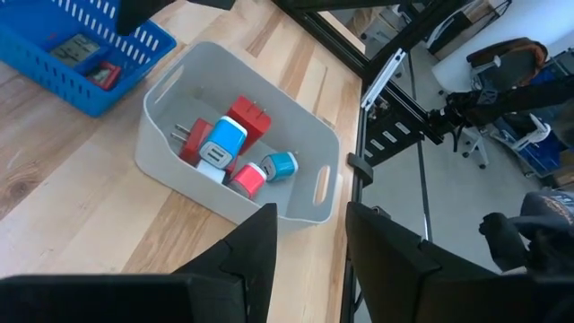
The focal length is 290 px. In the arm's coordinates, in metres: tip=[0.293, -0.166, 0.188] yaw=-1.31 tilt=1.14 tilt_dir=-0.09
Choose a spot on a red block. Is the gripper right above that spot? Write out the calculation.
Red block: pixel (244, 112)
Where the gripper would land: (155, 310)
Offset right in the image: about 0.022 m
Offset up in the image: about 0.190 m
Image right, in the arm's axes = (cos(yaw), sin(yaw)) = (cos(-1.31), sin(-1.31)) = (0.258, -0.966)
Image up, in the arm's axes = (-sin(yaw), cos(yaw)) = (0.966, 0.258)
Move = offset right * image right + offset up * image up = 0.022 * (0.258, -0.966) + 0.190 * (0.966, 0.258) = (0.189, 0.028) m
Target = tip + move = (0.293, -0.166) + (0.189, 0.028) = (0.482, -0.138) m
Length of the move = sqrt(0.189^2 + 0.028^2) = 0.191 m
Lined up (within 0.02 m)? 0.191 >= 0.02, so no
